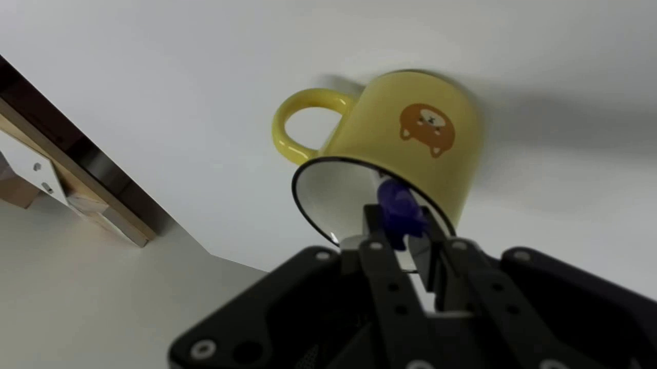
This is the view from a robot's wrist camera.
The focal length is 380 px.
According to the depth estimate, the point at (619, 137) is 7.8 inches from the camera.
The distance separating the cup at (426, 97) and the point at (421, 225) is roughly 3.4 inches.
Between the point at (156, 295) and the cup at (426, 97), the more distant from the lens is the point at (156, 295).
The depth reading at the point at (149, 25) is 12.1 inches.
